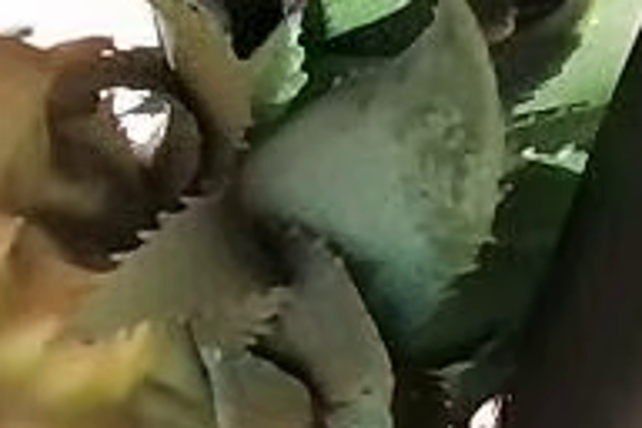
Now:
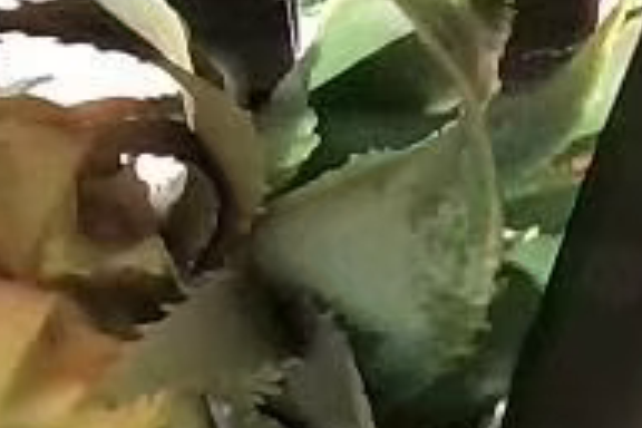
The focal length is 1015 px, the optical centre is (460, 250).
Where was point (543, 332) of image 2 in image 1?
on the gripper
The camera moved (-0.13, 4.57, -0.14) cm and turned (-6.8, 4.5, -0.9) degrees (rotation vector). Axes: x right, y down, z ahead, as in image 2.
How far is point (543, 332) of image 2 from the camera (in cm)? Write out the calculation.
Match in image 1: it moves with the camera, so can't triangulate
Depth by eye ≈ 7.5 cm
